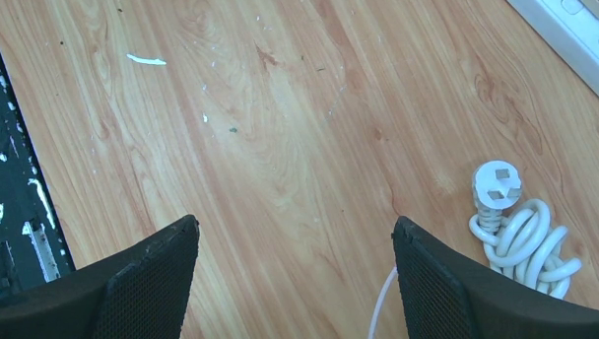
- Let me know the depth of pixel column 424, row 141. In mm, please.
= 342
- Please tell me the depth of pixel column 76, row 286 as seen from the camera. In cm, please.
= 8.7
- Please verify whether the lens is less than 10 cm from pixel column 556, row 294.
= No
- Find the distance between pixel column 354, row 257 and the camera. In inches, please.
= 13.0
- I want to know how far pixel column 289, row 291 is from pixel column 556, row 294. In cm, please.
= 19.0
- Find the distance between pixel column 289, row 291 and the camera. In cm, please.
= 32.7
